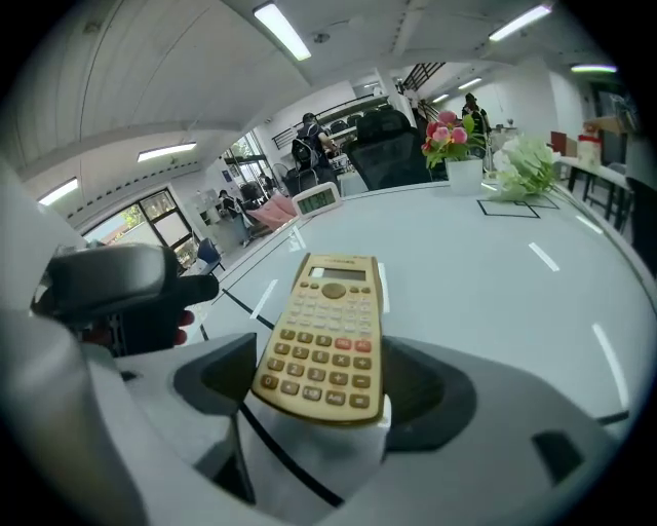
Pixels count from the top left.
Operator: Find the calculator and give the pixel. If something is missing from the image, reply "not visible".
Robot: (326, 334)
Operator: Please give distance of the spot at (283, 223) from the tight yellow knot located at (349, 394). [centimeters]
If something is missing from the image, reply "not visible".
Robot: not visible
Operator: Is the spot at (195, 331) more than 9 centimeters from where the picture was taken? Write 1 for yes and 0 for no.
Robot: 1
